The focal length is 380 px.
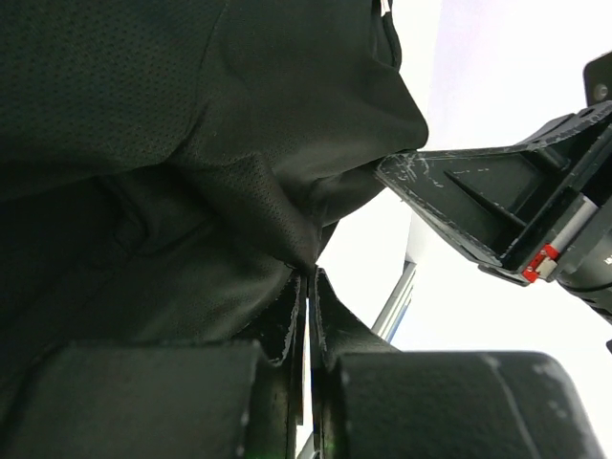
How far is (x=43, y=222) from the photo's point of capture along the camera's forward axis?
0.080 meters

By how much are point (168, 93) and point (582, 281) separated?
0.721 ft

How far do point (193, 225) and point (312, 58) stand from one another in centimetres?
7.6

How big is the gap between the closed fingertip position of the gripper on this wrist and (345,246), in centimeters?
12.0

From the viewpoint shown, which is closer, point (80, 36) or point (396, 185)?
point (80, 36)

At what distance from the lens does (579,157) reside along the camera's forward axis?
0.609 ft

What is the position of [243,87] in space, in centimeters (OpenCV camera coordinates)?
(-1.9, -4.1, 10.6)

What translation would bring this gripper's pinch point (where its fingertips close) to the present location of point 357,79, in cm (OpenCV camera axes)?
(2.2, -8.6, 1.7)

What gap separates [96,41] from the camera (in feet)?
0.218

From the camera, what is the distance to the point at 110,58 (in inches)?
2.71

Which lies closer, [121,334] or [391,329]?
[121,334]

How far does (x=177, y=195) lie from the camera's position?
10.9 centimetres

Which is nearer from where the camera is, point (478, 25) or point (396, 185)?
point (396, 185)

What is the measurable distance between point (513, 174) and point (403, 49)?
12.8 cm

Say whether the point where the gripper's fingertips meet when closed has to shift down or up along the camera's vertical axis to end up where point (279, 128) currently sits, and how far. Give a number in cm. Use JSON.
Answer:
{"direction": "up", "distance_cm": 5.3}

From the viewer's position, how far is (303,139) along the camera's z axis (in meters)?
0.137

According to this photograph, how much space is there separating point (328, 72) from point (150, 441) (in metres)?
0.146

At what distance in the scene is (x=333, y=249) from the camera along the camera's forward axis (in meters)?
0.246

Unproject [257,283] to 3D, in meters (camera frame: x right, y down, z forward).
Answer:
(-0.023, 0.022, 0.158)

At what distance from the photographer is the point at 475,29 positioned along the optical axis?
0.369 metres

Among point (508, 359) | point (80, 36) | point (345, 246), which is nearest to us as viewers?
point (508, 359)

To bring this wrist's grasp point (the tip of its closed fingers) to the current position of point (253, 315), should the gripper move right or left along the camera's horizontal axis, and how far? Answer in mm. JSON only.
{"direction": "left", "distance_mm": 24}

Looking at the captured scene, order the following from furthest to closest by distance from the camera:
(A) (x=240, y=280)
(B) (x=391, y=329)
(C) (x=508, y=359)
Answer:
1. (B) (x=391, y=329)
2. (A) (x=240, y=280)
3. (C) (x=508, y=359)

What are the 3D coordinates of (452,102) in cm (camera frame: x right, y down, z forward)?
(15.7, -14.3, 41.4)

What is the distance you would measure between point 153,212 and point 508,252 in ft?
0.545

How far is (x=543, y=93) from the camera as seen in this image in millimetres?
371

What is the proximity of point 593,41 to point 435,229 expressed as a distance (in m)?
0.279
